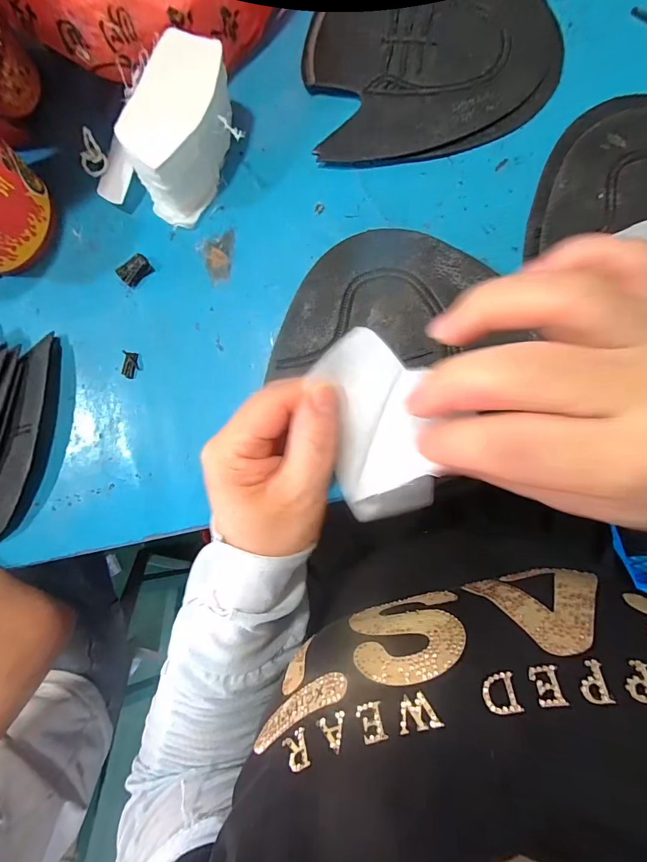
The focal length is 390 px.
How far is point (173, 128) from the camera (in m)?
0.272
